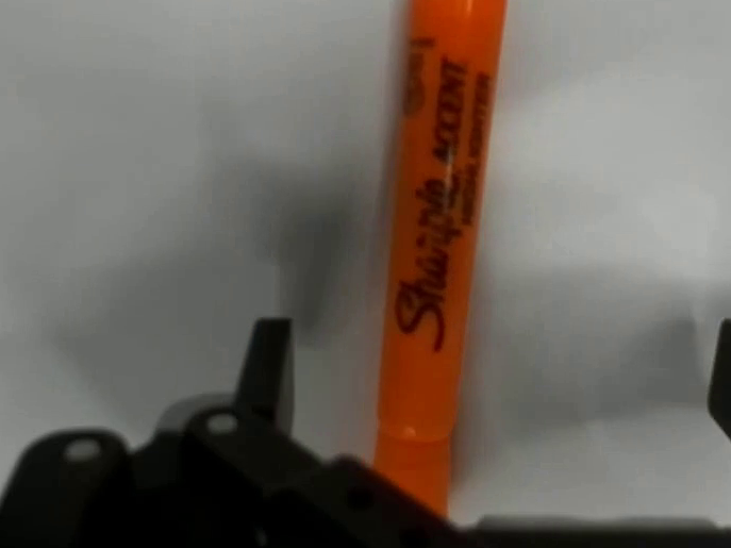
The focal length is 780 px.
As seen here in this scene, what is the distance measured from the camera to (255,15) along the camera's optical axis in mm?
156

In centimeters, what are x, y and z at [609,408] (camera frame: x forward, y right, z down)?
(18.0, 5.6, 3.1)

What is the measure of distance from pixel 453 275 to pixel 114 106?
0.08m

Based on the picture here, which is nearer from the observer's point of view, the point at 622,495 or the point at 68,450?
the point at 68,450

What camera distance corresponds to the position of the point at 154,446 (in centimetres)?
12.0

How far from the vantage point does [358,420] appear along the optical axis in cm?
17.5

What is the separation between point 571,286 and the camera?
0.17 meters

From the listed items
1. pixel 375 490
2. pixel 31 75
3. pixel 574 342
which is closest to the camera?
pixel 375 490

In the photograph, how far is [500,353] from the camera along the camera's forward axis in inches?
6.89

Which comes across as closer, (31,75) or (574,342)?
(31,75)

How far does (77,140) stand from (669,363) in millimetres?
138

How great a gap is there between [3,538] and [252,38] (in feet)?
0.34

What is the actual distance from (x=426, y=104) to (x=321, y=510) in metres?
0.09

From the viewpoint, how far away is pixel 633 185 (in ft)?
0.55

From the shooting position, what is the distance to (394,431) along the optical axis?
164 millimetres

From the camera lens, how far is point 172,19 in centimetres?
15.5

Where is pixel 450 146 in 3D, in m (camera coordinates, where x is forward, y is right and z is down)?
(0.150, 0.016, -0.025)

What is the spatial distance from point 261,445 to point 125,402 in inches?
2.77

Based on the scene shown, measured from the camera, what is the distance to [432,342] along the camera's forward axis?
158mm

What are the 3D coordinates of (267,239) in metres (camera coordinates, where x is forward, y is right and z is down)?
(0.165, -0.021, -0.007)

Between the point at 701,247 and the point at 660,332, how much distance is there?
0.82 inches

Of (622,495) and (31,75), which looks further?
(622,495)

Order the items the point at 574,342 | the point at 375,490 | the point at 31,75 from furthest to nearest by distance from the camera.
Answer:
the point at 574,342
the point at 31,75
the point at 375,490
